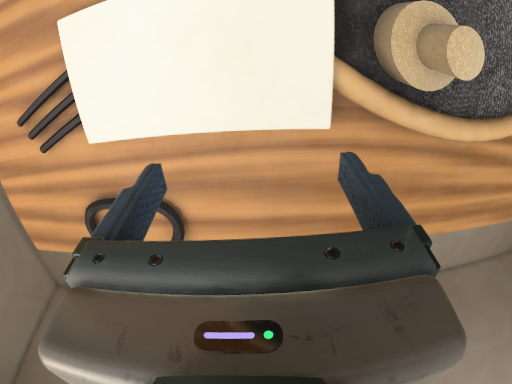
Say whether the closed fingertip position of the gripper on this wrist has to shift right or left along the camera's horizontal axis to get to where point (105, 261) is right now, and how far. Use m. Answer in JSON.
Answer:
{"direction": "left", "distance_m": 0.043}

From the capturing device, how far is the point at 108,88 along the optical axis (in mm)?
303

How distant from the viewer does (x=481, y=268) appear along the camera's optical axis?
1624 mm

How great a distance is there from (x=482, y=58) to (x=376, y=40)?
0.141m

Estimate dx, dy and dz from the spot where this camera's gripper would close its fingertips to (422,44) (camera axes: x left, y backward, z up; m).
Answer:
(-0.191, -0.063, 0.153)

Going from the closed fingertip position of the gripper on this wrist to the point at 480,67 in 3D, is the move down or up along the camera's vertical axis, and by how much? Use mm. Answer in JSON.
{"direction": "up", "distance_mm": 121}

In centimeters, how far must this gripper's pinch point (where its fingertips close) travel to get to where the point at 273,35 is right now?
19.1

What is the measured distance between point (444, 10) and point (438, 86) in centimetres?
10.4

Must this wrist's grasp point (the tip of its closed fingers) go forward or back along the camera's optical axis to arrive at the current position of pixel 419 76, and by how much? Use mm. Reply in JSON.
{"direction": "forward", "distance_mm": 101}

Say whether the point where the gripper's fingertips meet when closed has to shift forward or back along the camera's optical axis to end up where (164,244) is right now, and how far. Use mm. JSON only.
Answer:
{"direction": "back", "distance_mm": 86}

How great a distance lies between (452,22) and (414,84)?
0.107 meters

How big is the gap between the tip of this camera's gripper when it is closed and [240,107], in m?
0.179

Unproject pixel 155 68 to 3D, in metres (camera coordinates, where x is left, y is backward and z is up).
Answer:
(0.124, -0.288, 0.152)

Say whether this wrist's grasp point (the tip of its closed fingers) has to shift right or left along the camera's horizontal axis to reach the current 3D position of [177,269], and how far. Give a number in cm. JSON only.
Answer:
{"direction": "left", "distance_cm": 1.8}

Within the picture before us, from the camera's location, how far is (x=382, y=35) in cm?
26.5

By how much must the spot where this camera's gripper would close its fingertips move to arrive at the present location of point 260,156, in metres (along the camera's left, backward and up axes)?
(-0.010, -0.235, 0.040)

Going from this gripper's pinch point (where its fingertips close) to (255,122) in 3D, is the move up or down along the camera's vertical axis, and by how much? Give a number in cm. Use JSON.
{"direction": "up", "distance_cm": 7.4}

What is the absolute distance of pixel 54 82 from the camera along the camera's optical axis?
0.302 metres

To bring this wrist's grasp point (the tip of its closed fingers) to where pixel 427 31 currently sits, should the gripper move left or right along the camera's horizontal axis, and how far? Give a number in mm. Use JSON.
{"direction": "right", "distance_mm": 195}

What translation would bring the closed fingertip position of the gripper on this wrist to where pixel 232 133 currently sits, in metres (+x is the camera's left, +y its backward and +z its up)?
(0.031, -0.214, 0.071)
